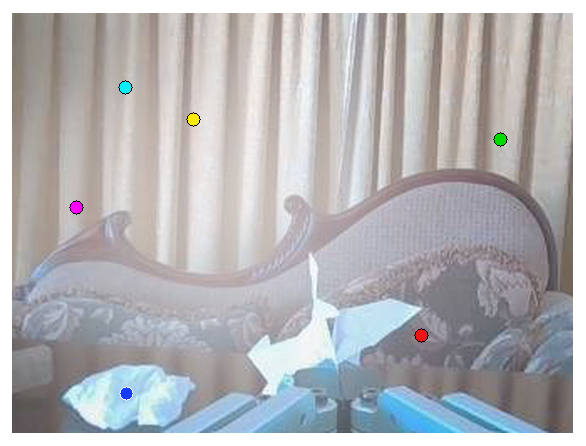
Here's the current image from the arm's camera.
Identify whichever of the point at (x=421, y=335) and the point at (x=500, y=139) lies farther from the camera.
The point at (x=500, y=139).

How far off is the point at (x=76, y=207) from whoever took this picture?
8.7 ft.

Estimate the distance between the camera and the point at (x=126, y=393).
2.1 ft.

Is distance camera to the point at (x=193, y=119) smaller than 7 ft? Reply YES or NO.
NO.

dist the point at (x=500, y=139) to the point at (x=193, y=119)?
3.9 ft.

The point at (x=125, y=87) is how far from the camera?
8.5 ft.

